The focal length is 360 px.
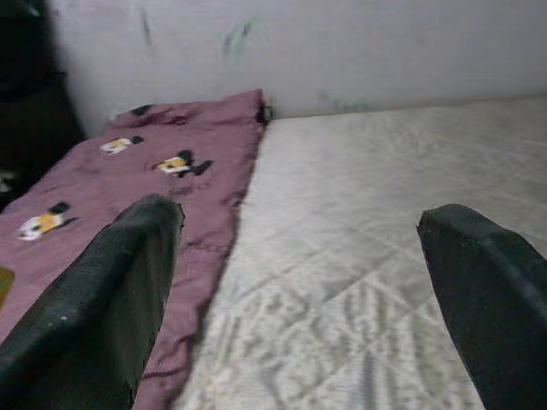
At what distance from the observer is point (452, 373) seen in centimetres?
45.2

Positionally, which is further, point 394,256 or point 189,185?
point 189,185

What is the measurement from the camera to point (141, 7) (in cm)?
119.6

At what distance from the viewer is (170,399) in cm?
46.7

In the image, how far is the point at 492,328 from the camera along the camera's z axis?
7.2 centimetres

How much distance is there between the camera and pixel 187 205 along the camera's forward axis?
0.849 m

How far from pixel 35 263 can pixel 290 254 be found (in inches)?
20.90

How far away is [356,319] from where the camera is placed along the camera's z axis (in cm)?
54.0

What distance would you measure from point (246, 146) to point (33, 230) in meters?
0.579

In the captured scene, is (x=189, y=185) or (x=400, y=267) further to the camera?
(x=189, y=185)

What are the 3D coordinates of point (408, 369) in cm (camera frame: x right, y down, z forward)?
(17.0, 20.8, 46.4)

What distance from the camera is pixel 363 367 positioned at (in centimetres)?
47.5

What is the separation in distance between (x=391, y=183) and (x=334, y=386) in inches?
20.06

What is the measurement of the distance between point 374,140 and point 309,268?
1.806 ft

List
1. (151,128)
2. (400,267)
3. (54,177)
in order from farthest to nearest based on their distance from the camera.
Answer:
(151,128) > (54,177) > (400,267)

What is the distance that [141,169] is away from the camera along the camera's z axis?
1048 mm

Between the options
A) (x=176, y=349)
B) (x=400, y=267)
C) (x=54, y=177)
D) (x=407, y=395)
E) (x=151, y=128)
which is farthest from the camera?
(x=151, y=128)

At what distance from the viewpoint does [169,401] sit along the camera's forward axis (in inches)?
18.33

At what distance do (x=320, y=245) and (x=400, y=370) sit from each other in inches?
10.78

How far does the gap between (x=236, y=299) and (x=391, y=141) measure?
66.6cm

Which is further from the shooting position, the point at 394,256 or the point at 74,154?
the point at 74,154

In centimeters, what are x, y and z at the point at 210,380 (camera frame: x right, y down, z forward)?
(-8.4, 23.6, 49.1)

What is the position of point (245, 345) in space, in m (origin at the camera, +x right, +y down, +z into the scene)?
(-0.041, 0.203, 0.529)
